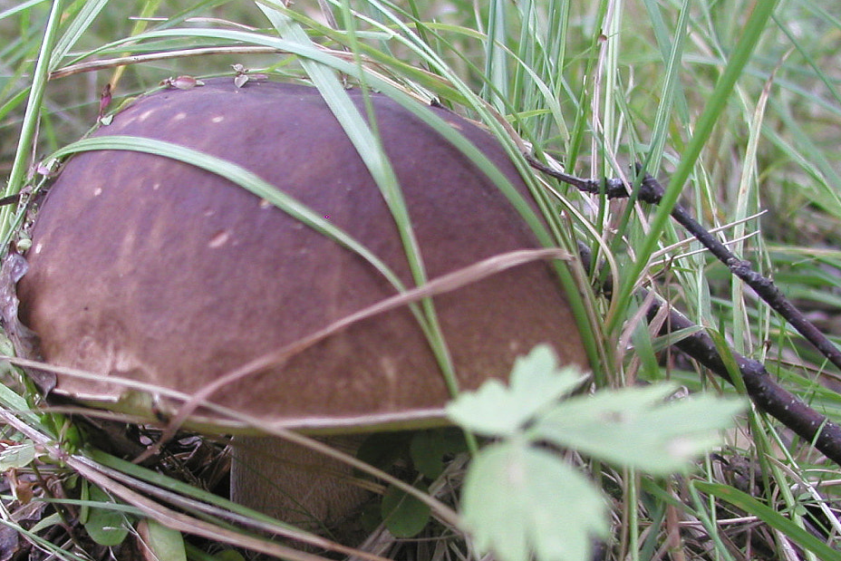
Question: Estimate the mushroom located at 285,280's real width, not how big it looks in the image. Measure in cm.
Answer: Around 11.3 cm across.

Question: Need the farther of the small green plant located at 521,537 and the mushroom located at 285,280 from the camera.
Answer: I think the mushroom.

Question: Give the 3D distance separating the small green plant located at 521,537 and the mushroom located at 285,280. Measure in cm.
Answer: approx 8.2 cm

